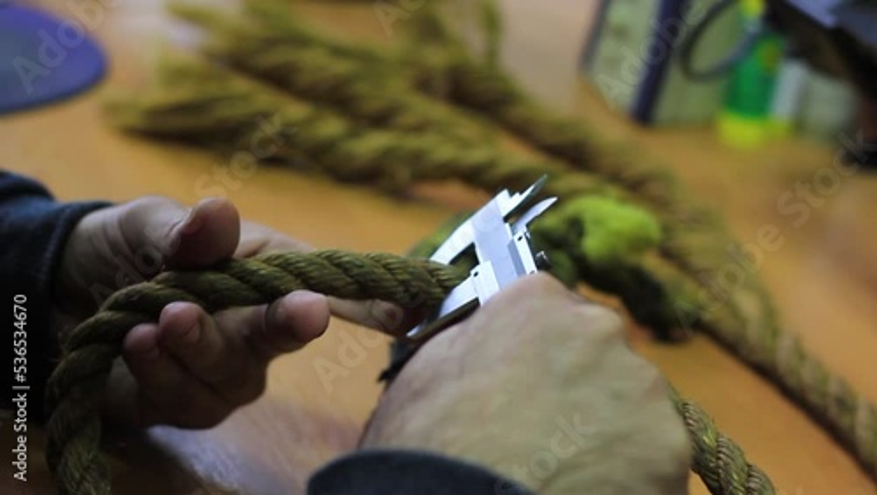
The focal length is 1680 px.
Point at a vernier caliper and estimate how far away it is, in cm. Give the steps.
Location: (490, 255)
Edges: (420, 339), (546, 178)
Size in the image = √((546 - 420)² + (339 - 178)²) = 204 px
Actual size ≈ 7.8 cm
Depth = focal length × actual size / size in the image = 1680 × 7.8 / 204 = 64.2 cm
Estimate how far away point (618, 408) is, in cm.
59.2
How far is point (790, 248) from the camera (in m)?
0.935
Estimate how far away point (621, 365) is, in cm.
60.5
